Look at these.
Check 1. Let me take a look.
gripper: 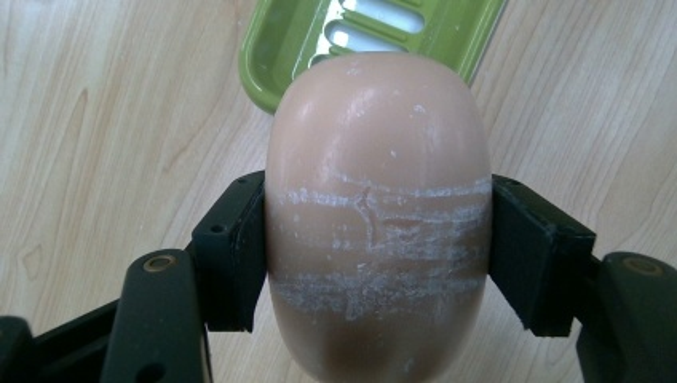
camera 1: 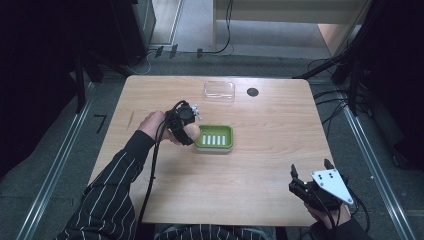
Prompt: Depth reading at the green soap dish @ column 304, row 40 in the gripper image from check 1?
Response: 16.5 cm

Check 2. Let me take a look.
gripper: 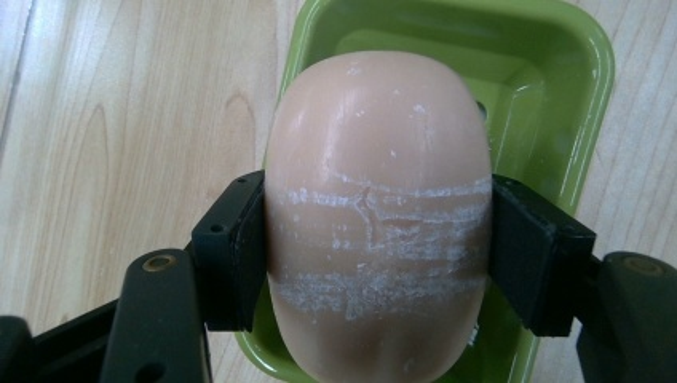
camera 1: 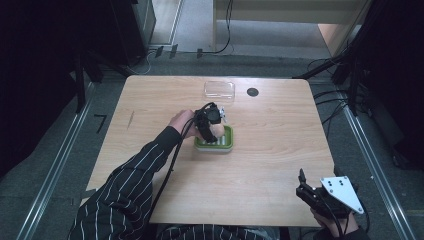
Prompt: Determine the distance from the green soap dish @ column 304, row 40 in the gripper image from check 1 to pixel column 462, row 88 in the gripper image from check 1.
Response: 10.8 cm

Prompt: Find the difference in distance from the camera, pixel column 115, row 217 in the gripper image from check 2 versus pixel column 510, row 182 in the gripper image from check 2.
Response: 6.5 cm

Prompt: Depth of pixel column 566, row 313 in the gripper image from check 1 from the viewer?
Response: 6.9 cm

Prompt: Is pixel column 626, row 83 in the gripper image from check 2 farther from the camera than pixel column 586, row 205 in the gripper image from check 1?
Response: no

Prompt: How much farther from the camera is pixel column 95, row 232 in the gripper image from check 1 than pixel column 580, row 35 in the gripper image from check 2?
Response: 9.9 cm

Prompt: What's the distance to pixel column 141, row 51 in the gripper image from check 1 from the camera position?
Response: 18.3 cm

